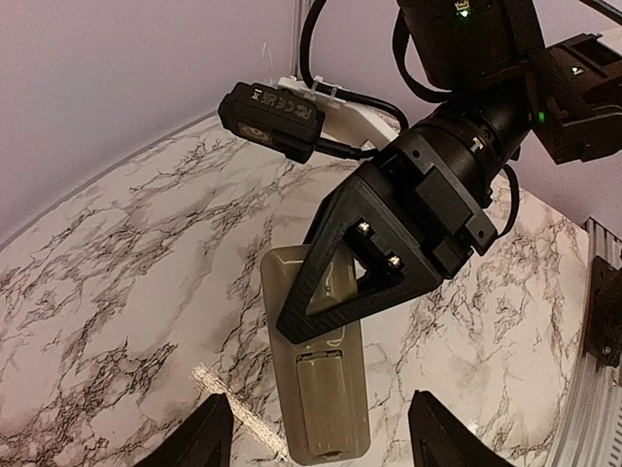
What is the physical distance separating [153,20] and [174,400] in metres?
0.532

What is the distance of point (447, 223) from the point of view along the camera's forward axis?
5.06 inches

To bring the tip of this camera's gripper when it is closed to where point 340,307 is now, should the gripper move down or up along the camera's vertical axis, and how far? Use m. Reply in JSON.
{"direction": "up", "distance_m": 0.021}

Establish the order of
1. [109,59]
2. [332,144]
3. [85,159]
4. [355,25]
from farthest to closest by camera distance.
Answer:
[355,25] > [85,159] > [109,59] > [332,144]

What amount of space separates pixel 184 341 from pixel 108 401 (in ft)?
0.333

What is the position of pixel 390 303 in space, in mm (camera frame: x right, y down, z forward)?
(35, 30, 151)

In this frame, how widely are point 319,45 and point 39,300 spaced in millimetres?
739

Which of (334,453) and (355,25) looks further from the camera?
(355,25)

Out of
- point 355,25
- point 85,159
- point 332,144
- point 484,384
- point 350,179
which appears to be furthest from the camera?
point 355,25

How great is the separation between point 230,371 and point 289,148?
219 mm

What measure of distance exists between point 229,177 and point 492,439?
46.3 cm

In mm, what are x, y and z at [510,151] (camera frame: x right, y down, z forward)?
(117, -54, 170)

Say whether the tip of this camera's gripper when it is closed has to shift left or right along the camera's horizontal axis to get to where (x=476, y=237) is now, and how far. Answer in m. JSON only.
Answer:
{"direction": "right", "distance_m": 0.068}

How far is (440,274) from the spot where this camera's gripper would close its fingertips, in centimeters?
8.7

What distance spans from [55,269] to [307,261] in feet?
1.241

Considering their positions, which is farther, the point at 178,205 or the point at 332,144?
the point at 178,205

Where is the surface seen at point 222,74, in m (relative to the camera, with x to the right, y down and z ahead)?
(-0.189, -0.330, 0.578)

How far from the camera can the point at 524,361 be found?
1.004 feet

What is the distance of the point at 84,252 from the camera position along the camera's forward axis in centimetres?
35.1

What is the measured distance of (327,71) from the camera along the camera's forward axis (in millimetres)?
713

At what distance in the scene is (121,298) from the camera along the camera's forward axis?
31.9 cm

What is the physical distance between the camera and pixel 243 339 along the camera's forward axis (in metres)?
0.308

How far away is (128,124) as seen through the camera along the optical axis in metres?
0.475

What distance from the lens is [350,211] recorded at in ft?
0.470

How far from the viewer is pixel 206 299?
0.331 meters

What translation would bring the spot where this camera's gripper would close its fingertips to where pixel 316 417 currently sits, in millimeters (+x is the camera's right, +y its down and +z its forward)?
(-1, 41, 64)

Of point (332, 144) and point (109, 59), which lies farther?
point (109, 59)
